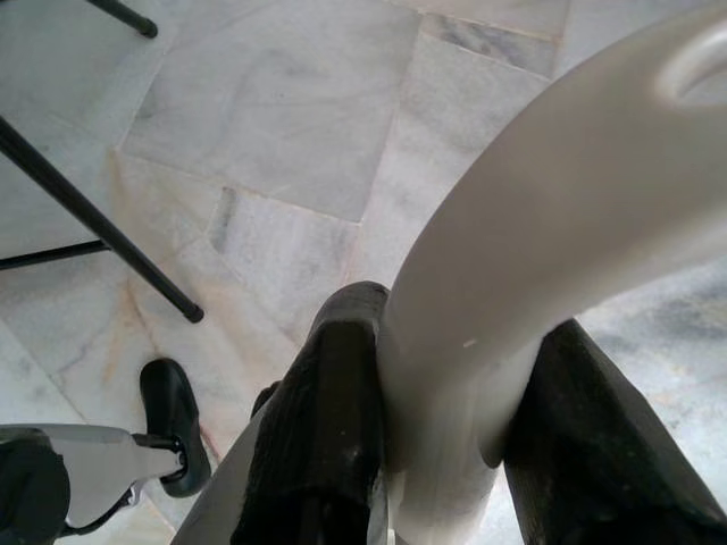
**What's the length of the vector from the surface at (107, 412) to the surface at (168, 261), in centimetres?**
Approximately 23.3 centimetres.

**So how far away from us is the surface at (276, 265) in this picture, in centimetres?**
The camera is 65.4 centimetres from the surface at (276, 265).

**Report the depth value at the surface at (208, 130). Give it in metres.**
Roughly 0.671 metres.

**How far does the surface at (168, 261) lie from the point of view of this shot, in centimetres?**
It's 65.7 centimetres away.

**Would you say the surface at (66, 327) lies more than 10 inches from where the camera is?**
yes

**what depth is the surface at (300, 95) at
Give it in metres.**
Looks like 0.668 metres.

